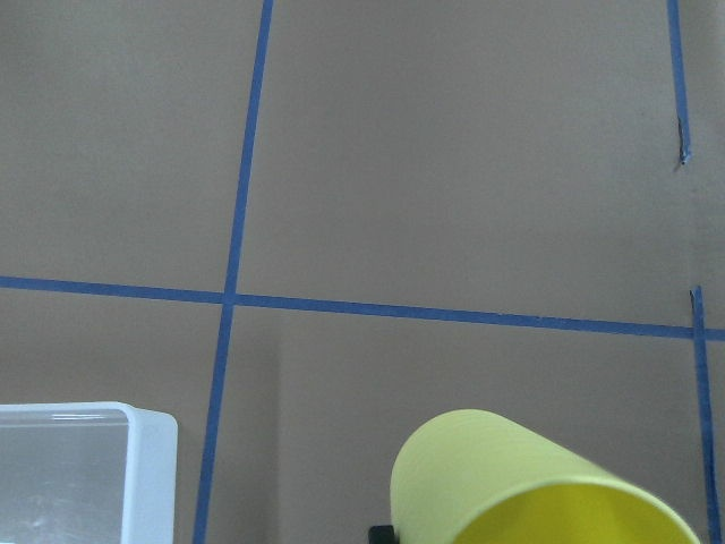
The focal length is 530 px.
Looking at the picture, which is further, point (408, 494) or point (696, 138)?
point (696, 138)

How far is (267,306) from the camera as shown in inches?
17.82

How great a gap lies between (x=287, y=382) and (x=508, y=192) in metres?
0.256

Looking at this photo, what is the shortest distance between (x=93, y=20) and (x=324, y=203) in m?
0.299

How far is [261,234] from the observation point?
46.7cm

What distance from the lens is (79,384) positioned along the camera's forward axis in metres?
0.440

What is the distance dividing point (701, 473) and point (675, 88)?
0.343 meters

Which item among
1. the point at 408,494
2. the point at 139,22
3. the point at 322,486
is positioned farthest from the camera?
the point at 139,22

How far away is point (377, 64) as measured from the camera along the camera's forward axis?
0.503 m

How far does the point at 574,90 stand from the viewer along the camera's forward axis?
0.495 metres

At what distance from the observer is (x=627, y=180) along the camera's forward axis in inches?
18.65

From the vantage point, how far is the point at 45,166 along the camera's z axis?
48.3cm

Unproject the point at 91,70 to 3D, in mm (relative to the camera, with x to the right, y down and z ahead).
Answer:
(-261, -196, 504)

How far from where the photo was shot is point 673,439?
1.392ft

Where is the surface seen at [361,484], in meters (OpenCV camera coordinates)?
(-0.001, 0.167, 0.420)

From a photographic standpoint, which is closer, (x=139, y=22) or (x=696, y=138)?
(x=696, y=138)

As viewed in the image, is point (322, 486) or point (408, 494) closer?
point (408, 494)

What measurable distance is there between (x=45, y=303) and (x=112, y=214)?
95 millimetres

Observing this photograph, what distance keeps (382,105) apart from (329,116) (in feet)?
0.167

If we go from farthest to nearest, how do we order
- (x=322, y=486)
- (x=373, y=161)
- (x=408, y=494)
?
(x=373, y=161) → (x=322, y=486) → (x=408, y=494)

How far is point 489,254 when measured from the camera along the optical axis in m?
0.460

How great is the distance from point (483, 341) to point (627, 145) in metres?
0.227

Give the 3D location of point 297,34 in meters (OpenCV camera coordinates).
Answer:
(-0.064, -0.233, 0.511)
